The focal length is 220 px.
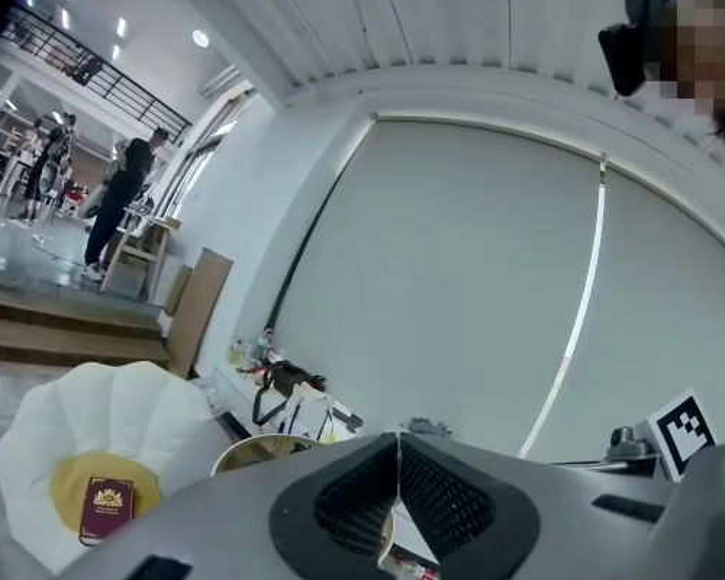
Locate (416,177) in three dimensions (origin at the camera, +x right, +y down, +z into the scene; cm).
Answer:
(33.2, -73.7, 134.1)

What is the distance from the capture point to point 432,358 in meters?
0.991

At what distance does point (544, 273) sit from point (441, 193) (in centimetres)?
73.6

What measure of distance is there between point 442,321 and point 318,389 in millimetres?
788

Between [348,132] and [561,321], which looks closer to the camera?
[561,321]

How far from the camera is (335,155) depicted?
1577 mm

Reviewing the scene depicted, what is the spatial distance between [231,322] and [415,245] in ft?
4.188

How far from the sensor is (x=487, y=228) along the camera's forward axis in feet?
3.432

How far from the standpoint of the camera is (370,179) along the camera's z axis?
4.965 feet

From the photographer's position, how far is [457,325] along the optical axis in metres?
0.983

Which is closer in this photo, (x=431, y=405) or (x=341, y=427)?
(x=431, y=405)

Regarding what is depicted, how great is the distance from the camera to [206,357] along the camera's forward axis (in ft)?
4.749

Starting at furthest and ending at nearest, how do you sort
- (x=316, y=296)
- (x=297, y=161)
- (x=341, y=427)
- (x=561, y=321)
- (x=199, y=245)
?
(x=199, y=245) → (x=297, y=161) → (x=316, y=296) → (x=341, y=427) → (x=561, y=321)

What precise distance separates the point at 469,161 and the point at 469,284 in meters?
0.830

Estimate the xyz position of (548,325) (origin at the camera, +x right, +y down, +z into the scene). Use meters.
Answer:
(0.853, 0.139, 0.786)

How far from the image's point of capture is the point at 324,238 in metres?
1.538

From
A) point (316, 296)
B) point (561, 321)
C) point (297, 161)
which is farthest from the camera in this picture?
point (297, 161)

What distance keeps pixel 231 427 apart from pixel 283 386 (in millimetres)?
520

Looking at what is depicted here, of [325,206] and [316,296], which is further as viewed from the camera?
[325,206]

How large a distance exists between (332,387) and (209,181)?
2773 mm

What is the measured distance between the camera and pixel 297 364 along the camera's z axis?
53.46 inches

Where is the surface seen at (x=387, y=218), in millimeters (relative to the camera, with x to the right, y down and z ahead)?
(150, -449, 1346)

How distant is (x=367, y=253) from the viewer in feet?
4.390
